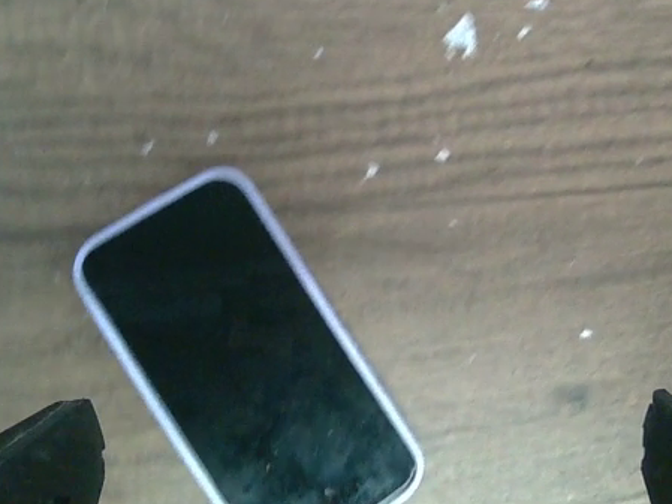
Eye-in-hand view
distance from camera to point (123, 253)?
about 0.228 meters
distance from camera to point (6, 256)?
about 0.236 meters
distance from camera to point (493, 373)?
about 0.253 meters
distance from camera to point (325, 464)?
about 0.231 meters
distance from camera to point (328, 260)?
about 0.249 meters
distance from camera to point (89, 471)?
about 0.096 meters
